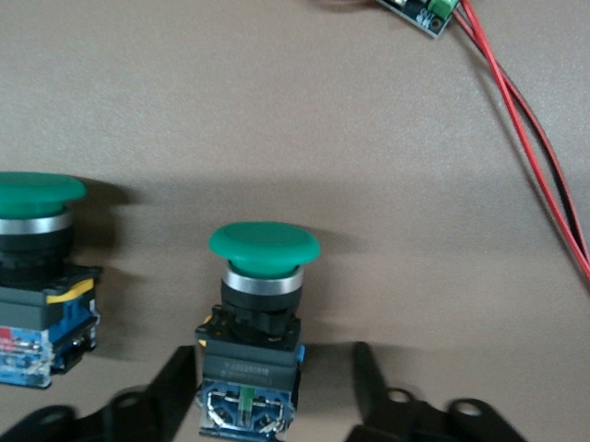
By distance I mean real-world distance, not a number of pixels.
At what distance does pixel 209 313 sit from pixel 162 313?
0.02 m

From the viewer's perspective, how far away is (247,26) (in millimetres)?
133

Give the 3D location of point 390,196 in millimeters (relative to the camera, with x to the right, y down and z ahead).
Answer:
(36, -11, 139)

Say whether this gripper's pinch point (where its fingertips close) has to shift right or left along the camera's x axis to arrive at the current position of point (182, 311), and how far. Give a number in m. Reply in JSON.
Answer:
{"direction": "left", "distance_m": 0.040}

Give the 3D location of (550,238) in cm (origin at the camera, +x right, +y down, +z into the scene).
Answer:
(9.8, 0.5, 13.7)

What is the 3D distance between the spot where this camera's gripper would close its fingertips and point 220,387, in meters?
0.04

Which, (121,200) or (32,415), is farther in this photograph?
(121,200)

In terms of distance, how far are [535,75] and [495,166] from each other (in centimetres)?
3.4

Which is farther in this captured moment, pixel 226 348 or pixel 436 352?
pixel 436 352

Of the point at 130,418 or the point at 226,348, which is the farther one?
the point at 226,348

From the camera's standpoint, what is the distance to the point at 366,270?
5.69 inches

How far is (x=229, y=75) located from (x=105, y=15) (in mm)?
53

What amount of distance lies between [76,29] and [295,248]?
0.399 ft

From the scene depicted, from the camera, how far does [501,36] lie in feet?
0.42

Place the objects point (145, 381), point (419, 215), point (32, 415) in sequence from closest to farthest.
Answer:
point (32, 415)
point (419, 215)
point (145, 381)

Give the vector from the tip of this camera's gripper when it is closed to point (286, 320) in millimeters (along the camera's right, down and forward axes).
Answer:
(6, -28, -38)

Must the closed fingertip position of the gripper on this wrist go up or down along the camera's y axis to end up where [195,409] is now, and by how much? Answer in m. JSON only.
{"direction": "down", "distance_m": 0.021}

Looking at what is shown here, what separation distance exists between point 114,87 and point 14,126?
0.05m

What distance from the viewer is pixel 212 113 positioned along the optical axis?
0.457 feet

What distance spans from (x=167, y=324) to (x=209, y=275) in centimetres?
3.0

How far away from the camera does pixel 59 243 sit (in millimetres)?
135

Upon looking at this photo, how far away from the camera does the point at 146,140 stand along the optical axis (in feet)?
0.47

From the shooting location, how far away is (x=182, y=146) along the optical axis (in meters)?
0.14

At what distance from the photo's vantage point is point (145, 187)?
0.15 metres

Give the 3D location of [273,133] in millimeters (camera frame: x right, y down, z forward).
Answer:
(-10, -36, 139)

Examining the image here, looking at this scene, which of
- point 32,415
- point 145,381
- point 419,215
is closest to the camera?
point 32,415

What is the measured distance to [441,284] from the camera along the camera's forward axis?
143 millimetres
